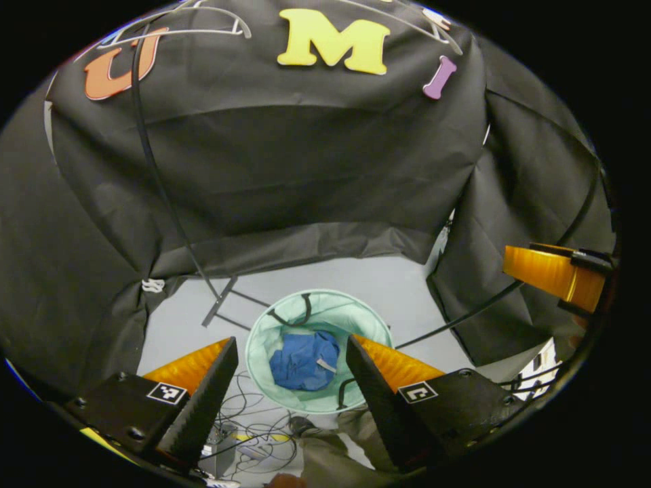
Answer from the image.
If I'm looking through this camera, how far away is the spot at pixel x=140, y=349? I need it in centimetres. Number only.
61.9

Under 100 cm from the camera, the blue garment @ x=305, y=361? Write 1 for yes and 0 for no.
1

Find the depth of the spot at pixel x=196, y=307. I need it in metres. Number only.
0.875

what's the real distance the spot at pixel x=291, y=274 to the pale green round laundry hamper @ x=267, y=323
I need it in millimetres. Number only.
642

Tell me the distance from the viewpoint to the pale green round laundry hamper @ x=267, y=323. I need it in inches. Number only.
19.7

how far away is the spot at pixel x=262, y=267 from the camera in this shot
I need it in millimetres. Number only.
1078

